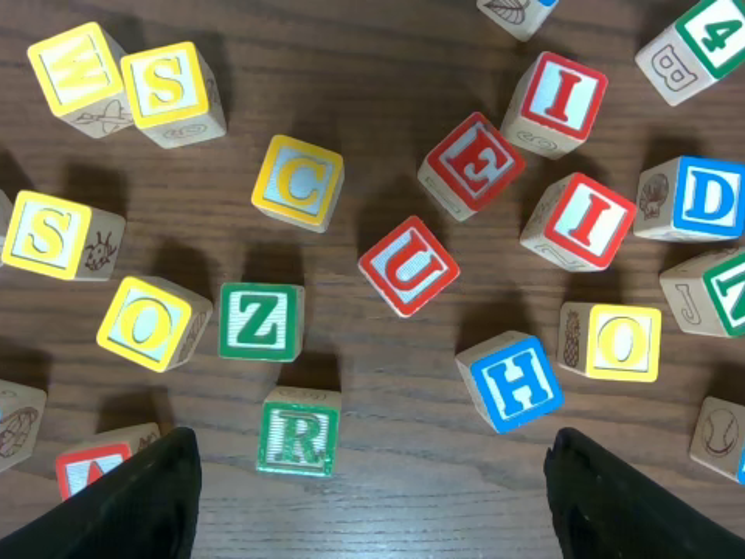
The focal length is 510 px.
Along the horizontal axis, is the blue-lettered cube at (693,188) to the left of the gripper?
No
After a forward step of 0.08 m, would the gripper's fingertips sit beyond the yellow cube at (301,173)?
No
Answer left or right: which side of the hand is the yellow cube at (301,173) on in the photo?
Left
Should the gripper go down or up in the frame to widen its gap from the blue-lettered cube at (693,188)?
Down
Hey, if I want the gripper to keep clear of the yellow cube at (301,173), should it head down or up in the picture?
Down
